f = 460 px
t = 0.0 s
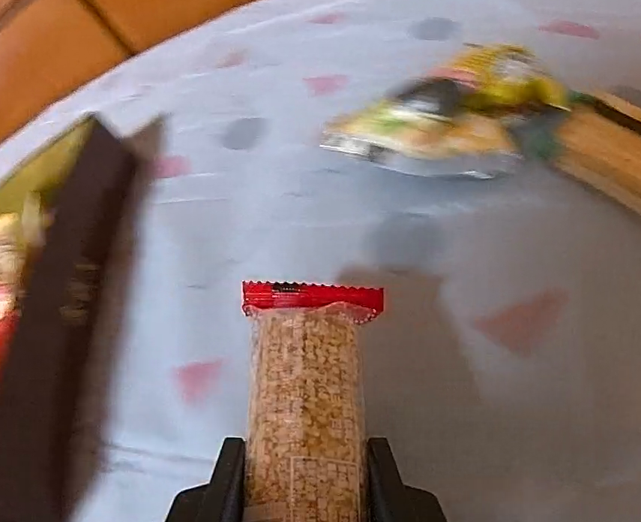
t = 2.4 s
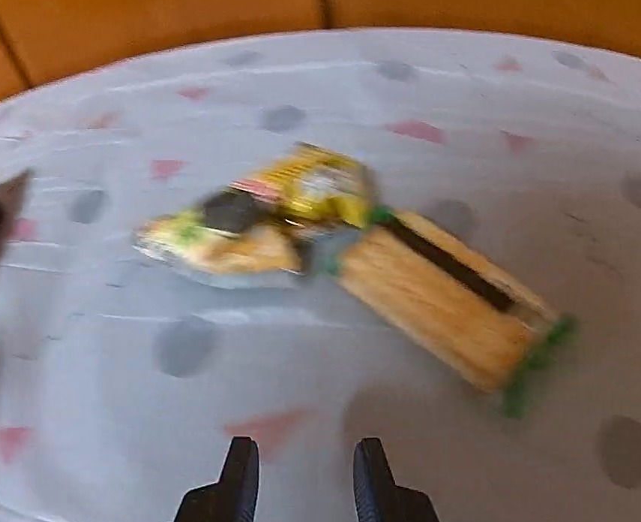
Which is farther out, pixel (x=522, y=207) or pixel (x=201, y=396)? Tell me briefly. Pixel (x=522, y=207) sits farther back.
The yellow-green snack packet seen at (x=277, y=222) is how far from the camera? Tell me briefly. It's 214 mm away.
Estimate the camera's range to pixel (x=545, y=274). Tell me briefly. Roughly 207 mm from the viewpoint.
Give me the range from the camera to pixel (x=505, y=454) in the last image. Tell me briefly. The depth is 155 mm.
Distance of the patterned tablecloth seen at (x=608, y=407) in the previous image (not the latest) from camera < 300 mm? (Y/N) Y
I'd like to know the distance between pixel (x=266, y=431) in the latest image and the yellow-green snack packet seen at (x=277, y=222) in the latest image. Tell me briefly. Estimated: 94 mm.
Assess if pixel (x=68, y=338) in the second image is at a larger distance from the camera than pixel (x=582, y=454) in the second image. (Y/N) Y
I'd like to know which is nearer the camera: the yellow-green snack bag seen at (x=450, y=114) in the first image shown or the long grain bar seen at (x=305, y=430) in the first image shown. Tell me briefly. The long grain bar is nearer the lens.
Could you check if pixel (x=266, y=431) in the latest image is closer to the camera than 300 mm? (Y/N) Y
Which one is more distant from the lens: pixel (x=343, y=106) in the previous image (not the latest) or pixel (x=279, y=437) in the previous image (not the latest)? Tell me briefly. That would be pixel (x=343, y=106) in the previous image (not the latest).
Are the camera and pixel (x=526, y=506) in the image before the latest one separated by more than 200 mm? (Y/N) N
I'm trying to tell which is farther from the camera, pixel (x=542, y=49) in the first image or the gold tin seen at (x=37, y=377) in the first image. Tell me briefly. pixel (x=542, y=49) in the first image
